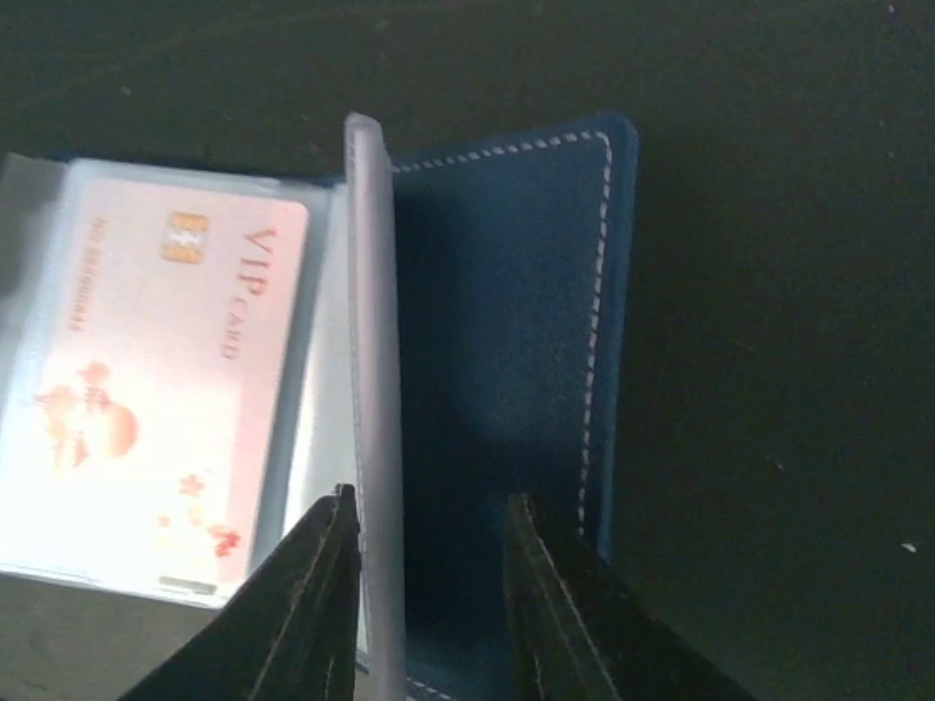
### Would tapping the pale pink credit card seen at 163,370 from the right move it closer to the middle of the image?
no

### Splitting the image down the middle, would the left piece hold less or more of the pale pink credit card seen at 163,370 than the right piece?
more

